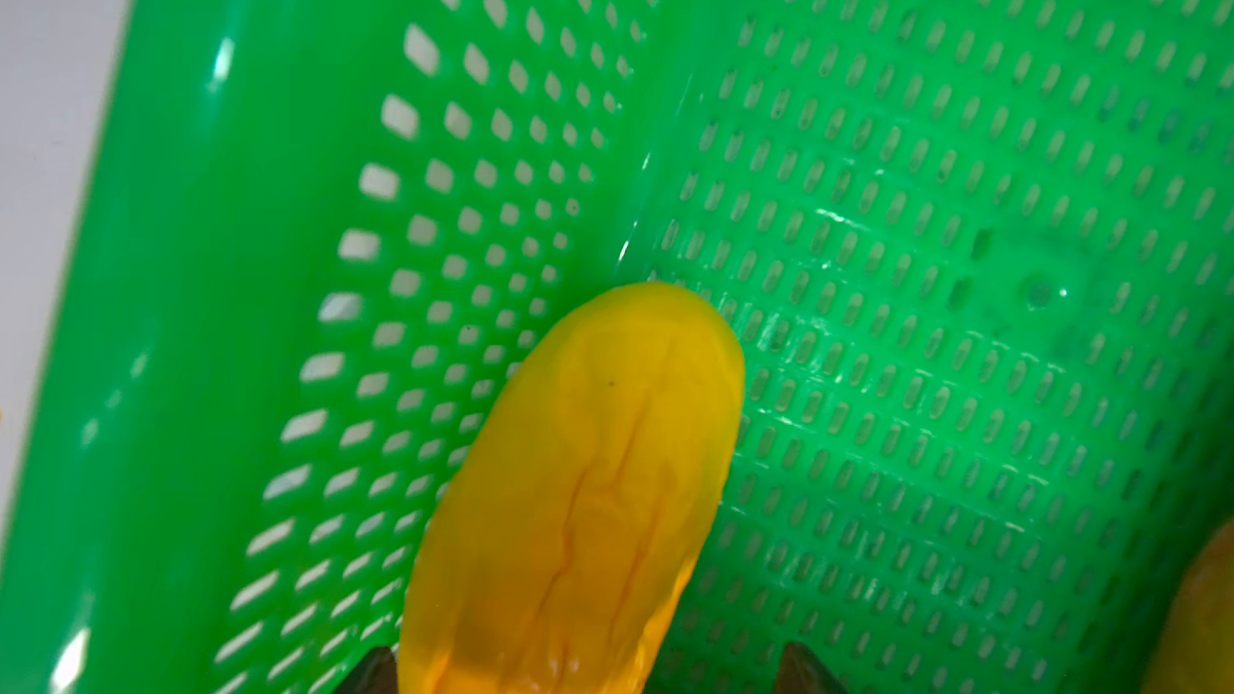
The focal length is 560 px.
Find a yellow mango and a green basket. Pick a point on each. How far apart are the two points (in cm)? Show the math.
Yellow mango: at (568, 529), depth ≈ 9.7 cm
Green basket: at (1003, 133), depth ≈ 13.0 cm
Offset in the image plane ≈ 12.6 cm
Depth offset = 13.0 − 9.7 = 3.3 cm
Total distance = √(offset in the image plane² + depth offset²) = √(12.6² + 3.3²) = 13.0 cm
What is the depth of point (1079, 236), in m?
0.130
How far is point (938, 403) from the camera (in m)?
0.137
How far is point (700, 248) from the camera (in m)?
0.139
